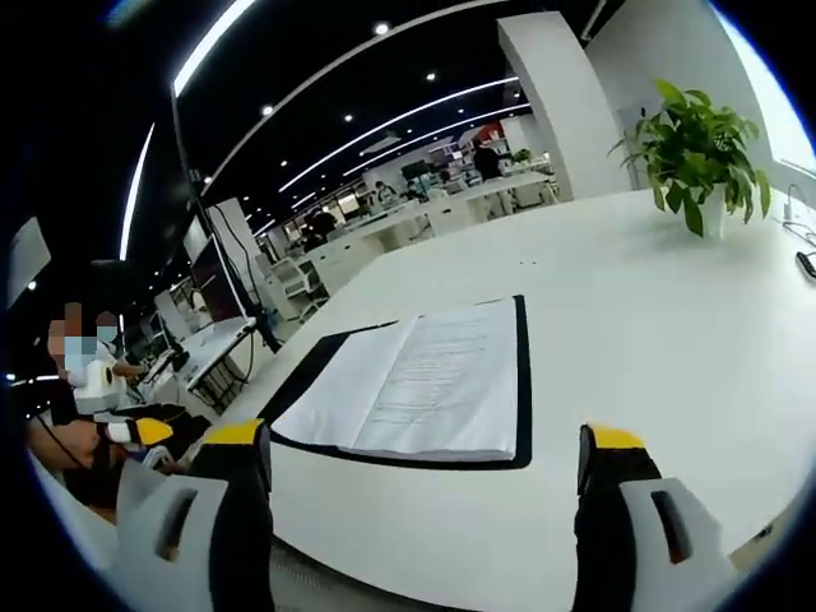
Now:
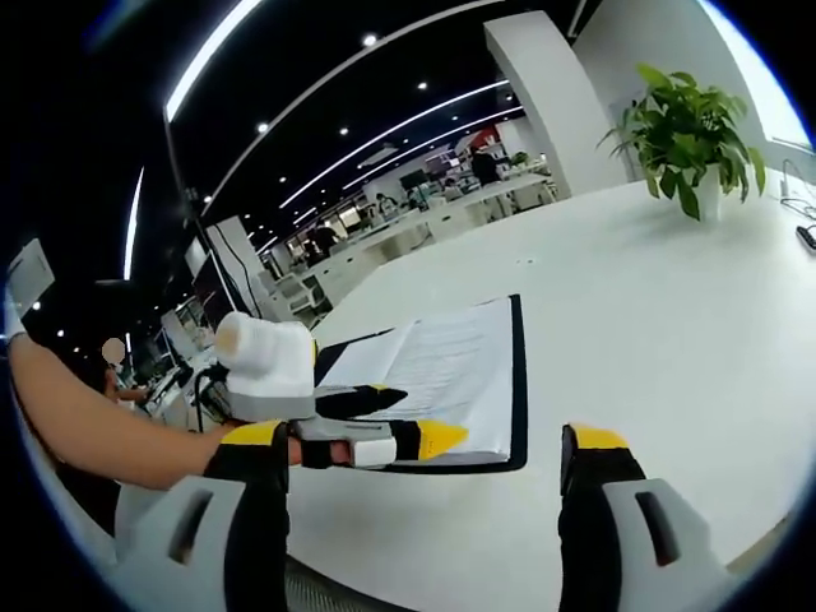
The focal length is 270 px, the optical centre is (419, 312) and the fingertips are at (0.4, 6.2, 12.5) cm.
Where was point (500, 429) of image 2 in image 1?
[505, 427]
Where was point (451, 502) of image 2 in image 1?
[456, 498]
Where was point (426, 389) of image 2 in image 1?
[432, 385]
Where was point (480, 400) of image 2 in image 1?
[486, 399]
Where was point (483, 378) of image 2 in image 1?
[489, 377]
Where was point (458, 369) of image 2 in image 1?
[463, 367]
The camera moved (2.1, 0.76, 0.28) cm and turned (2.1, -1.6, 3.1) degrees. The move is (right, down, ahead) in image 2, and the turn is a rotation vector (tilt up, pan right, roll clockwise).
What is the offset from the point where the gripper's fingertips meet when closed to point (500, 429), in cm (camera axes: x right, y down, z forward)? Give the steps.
Same point in image 1: (505, 427)
Lens distortion: too large to triangulate
Estimated depth ≈ 22.3 cm
Right of the camera ≈ 7.4 cm
Down from the camera ≈ 10.7 cm
Offset = (right, down, depth) - fingertips = (7.4, 10.7, 22.3) - (0.4, 6.2, 12.5) = (7.0, 4.5, 9.8) cm
Would the fingertips close on that exact spot? no
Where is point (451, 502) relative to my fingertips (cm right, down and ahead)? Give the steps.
Same point in image 1: (456, 498)
Lens distortion: too large to triangulate
Estimated depth ≈ 18.6 cm
Right of the camera ≈ 2.8 cm
Down from the camera ≈ 16.2 cm
Offset = (right, down, depth) - fingertips = (2.8, 16.2, 18.6) - (0.4, 6.2, 12.5) = (2.4, 10.0, 6.1) cm
Would the fingertips close on that exact spot? no
